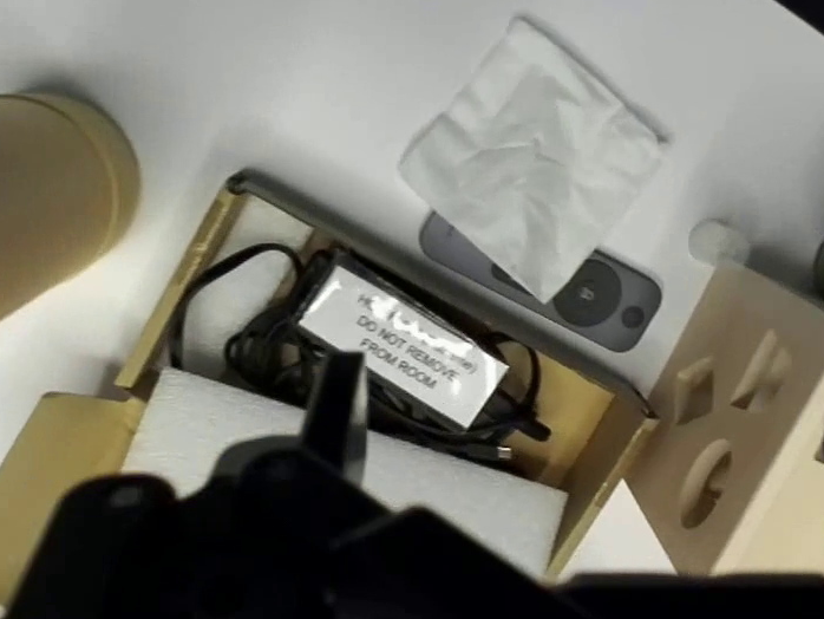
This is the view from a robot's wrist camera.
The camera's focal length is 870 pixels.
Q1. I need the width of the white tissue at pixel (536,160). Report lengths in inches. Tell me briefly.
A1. Just about 4.3 in.

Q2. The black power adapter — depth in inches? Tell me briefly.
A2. Approximately 17.5 in.

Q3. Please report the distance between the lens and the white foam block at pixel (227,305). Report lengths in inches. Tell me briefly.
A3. About 18.3 in.

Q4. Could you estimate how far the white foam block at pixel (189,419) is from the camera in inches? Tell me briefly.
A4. Around 17.3 in.

